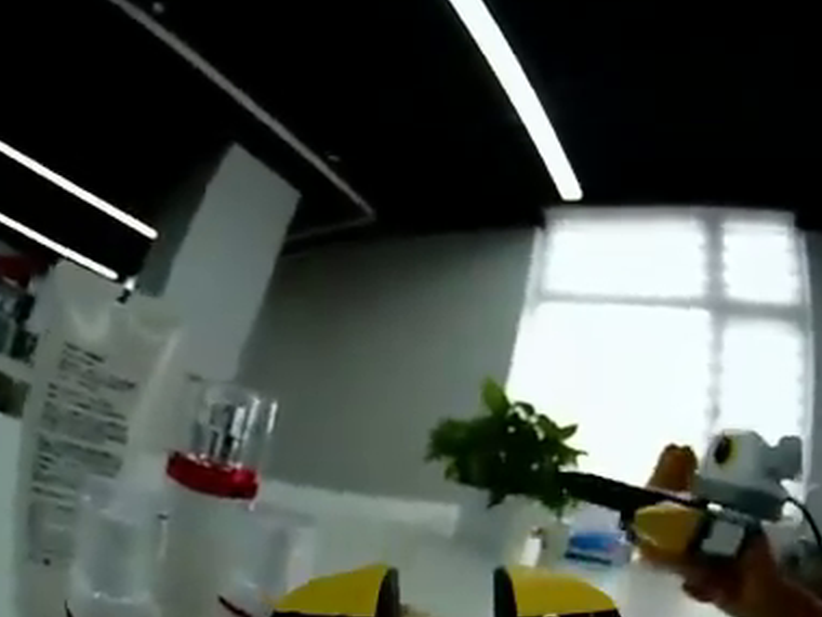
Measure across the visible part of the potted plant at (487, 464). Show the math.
Actual size ≈ 38.5 cm
Edges: (430, 433), (570, 510)
Size in pixels = √((570 - 430)² + (510 - 433)²) = 160 px
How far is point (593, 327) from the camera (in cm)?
257.5
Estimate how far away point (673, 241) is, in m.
2.48
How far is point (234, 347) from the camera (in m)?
2.85
